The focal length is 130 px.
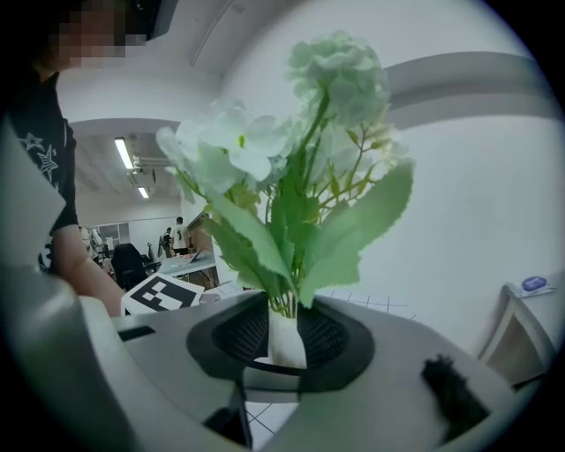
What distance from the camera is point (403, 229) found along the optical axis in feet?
1.220

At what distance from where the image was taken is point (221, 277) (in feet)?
4.034

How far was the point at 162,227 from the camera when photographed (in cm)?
409.5

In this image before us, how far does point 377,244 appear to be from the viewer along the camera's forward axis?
44.3cm

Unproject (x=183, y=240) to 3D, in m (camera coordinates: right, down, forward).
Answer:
(-3.103, 0.472, 3.520)

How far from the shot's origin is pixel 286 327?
0.316 meters

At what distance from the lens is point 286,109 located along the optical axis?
480 mm

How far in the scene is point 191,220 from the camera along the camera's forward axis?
274.3 cm

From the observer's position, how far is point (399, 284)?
381mm

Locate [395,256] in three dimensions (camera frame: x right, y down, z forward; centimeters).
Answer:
(41.1, 11.4, 39.5)

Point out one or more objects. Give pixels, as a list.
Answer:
- green stems (288, 305)
